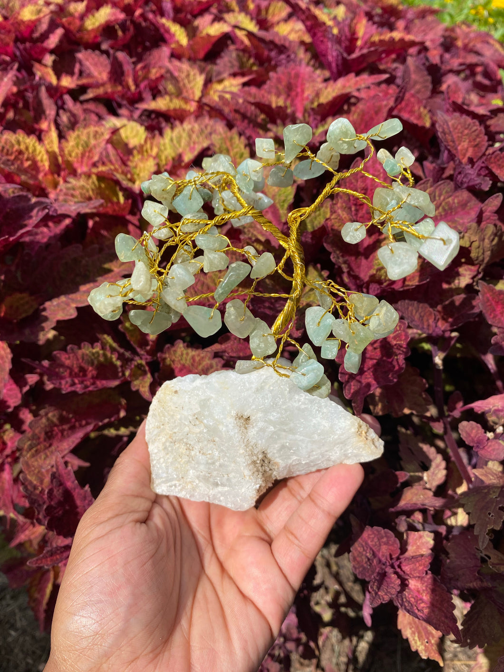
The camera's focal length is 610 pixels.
* **the green aventurine stone chip at x=150, y=321 size along longest axis:** 1.8 cm.
* **farther object (the pale green gemstone at x=441, y=246 | the red coleus leaf at x=65, y=429):** The red coleus leaf.
* **the rough quartz rock measured length:** 11.2 cm.
* **front-most of the green aventurine stone chip at x=150, y=321, the leaf stem at x=443, y=417:** The green aventurine stone chip.
* **the gemstone chip tree at x=247, y=268 maximum length:** 14.9 cm.
* **the rough quartz rock observed depth:** 30.1 cm.
* **required jaw opening for the pale green gemstone at x=441, y=246:** 1.6 cm.
